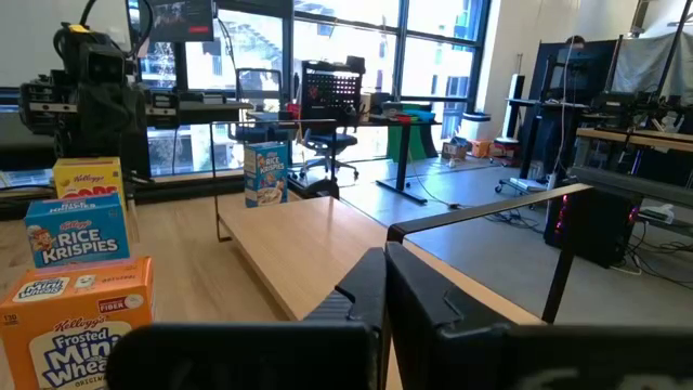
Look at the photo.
Operator: Which of these two is further from the camera: the spot at pixel (644,145), the spot at pixel (440,176)?
Robot: the spot at pixel (440,176)
Operator: what depth is the spot at pixel (418,160) at
[feet]
Robot: roughly 16.1 ft
Operator: Estimate the distance from the camera to the spot at pixel (80,271). [feet]
Robot: roughly 0.7 ft
Operator: Estimate the extra distance from the camera to the spot at pixel (119,236) compared with the spot at pixel (72,341). [feet]
Robot: roughly 0.5 ft
Operator: What depth would a depth sensor at the camera report for the spot at pixel (521,70)? [feet]
Robot: roughly 15.2 ft
Operator: What is the Euclidean distance between the spot at pixel (72,341) and the spot at pixel (521,70)? [feet]
Robot: roughly 17.5 ft
